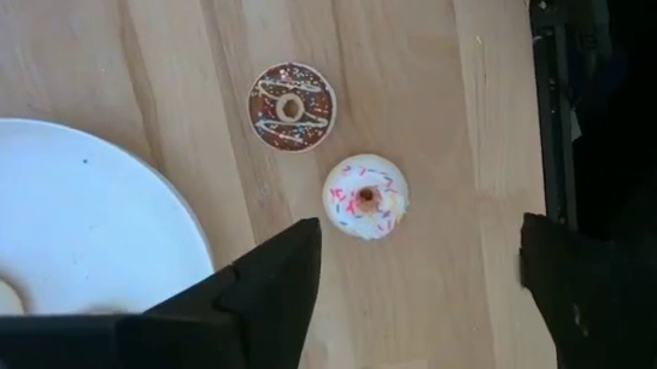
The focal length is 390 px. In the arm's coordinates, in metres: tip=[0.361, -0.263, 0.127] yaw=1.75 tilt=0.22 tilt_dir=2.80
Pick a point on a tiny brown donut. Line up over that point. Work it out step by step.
Tiny brown donut: at (291, 107)
Going straight down, the gripper lands at: (378, 158)
Offset right in the image ~ -0.046 m
Offset up in the image ~ 0.030 m
Image right, in the arm's axes = (cos(yaw), sin(yaw)) = (cos(1.75), sin(1.75)) = (-0.178, 0.984)
Image up, in the arm's axes = (-sin(yaw), cos(yaw)) = (-0.984, -0.178)
Move = offset right * image right + offset up * image up = -0.046 * (-0.178, 0.984) + 0.030 * (-0.984, -0.178) = (-0.021, -0.051) m
Target = tip + move = (0.361, -0.263) + (-0.021, -0.051) = (0.340, -0.314) m
Distance to move = sqrt((-0.021)**2 + (-0.051)**2) = 0.055 m
Lined up before moving (within 0.02 m)? 0.055 >= 0.02, so no
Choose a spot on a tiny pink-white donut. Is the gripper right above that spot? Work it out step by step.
Tiny pink-white donut: at (368, 194)
Going straight down, the gripper lands at: (378, 158)
Offset right in the image ~ -0.006 m
Offset up in the image ~ -0.021 m
Image right, in the arm's axes = (cos(yaw), sin(yaw)) = (cos(1.75), sin(1.75)) = (-0.178, 0.984)
Image up, in the arm's axes = (-sin(yaw), cos(yaw)) = (-0.984, -0.178)
Move = offset right * image right + offset up * image up = -0.006 * (-0.178, 0.984) + (-0.021) * (-0.984, -0.178) = (0.022, -0.002) m
Target = tip + move = (0.361, -0.263) + (0.022, -0.002) = (0.383, -0.265) m
Distance to move = sqrt(0.022**2 + (-0.002)**2) = 0.022 m
Lined up (within 0.02 m)? 0.022 >= 0.02, so no
